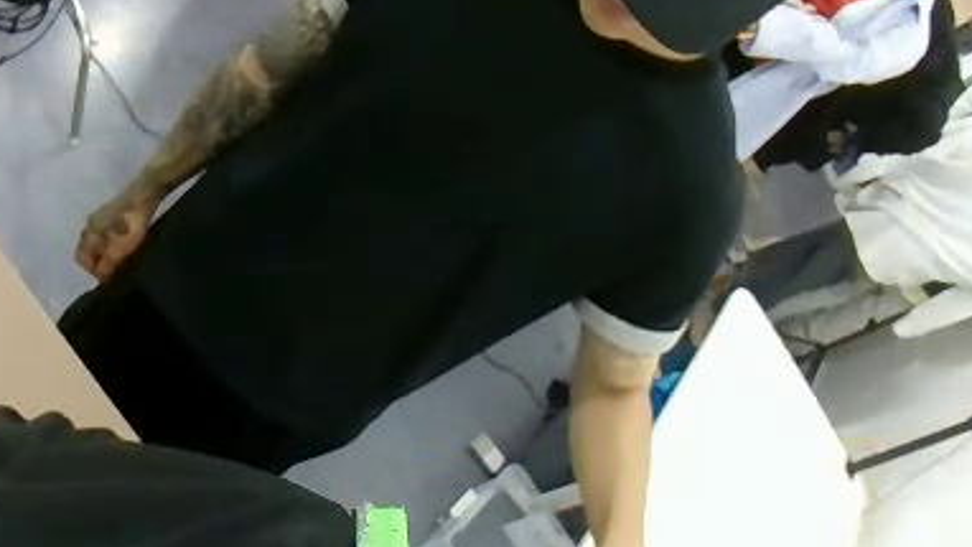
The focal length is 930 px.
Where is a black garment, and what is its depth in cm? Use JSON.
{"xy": [479, 164], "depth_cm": 77.2}
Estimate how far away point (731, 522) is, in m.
1.526
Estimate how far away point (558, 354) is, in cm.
286.5
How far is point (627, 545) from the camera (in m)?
0.817
